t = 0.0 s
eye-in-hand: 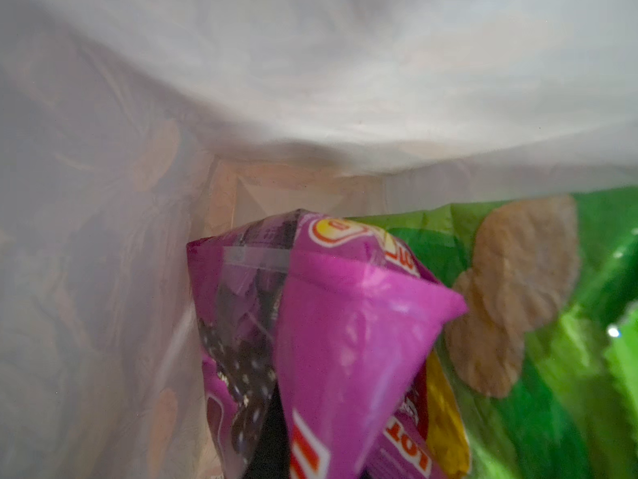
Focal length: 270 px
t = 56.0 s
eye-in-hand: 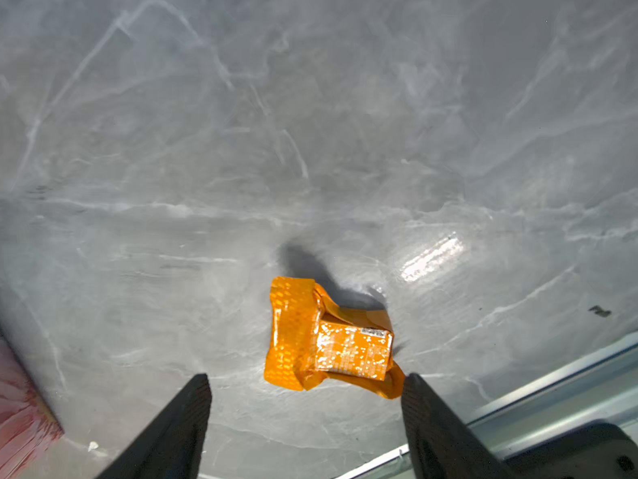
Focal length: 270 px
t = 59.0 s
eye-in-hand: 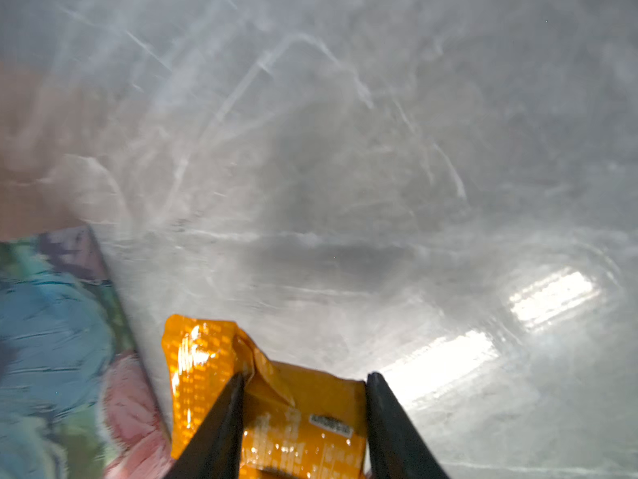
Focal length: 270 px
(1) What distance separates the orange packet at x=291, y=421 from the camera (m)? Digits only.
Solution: 0.084
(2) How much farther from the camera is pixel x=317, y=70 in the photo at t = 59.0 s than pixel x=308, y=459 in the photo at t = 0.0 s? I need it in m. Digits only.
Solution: 0.084
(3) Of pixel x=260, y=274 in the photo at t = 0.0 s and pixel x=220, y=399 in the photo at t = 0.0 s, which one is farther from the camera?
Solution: pixel x=220, y=399 in the photo at t = 0.0 s
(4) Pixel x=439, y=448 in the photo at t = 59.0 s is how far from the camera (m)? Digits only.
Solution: 0.152
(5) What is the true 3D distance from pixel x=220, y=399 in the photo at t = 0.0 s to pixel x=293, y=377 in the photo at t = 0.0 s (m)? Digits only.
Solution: 0.064
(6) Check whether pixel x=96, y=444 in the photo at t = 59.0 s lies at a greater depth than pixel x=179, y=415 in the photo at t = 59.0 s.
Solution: Yes.
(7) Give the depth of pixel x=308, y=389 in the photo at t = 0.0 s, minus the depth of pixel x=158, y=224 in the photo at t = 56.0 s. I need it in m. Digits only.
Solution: -0.104
